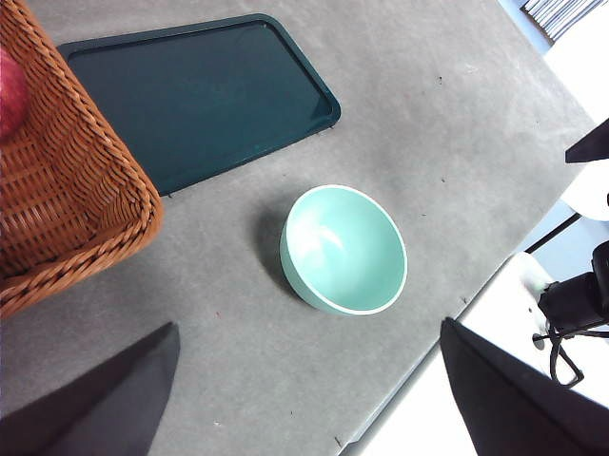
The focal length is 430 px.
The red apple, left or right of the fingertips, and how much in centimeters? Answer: Best guess: 19.4 centimeters left.
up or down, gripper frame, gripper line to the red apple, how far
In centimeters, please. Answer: Estimate: 5.9 centimeters up.
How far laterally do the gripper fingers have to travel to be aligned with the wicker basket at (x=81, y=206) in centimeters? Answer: About 17.4 centimeters left.
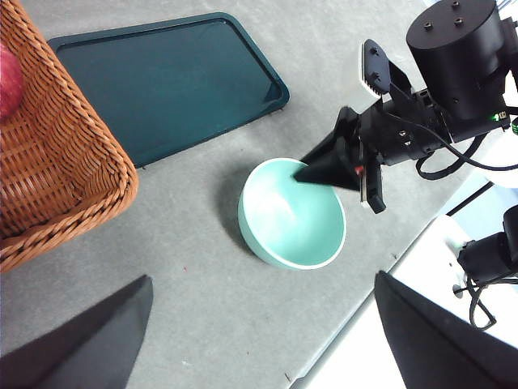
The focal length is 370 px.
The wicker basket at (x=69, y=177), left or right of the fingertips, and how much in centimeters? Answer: Best guess: 17.4 centimeters left.
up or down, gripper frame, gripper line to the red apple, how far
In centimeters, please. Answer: Estimate: 5.6 centimeters up.
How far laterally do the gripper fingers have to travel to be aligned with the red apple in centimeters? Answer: About 19.4 centimeters left.
